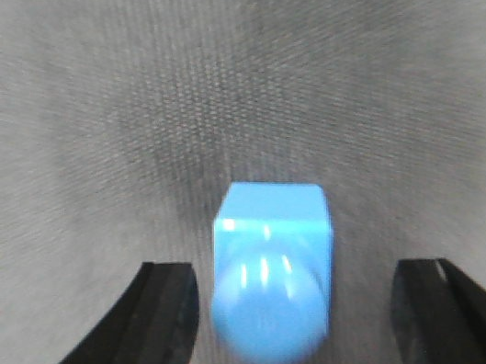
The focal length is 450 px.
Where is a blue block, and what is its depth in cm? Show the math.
Pixel: (273, 269)
Opposite edges: (214, 273), (331, 276)
Apparent span = √((331 − 214)² + (276 − 273)²) = 117 px
Real span ≈ 3.0 cm
Distance from the camera = focal length × real span ÷ apparent span = 450 × 3.0 ÷ 117 = 11.5 cm
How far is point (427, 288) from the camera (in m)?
0.096
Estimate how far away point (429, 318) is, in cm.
8.8
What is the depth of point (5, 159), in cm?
16.1
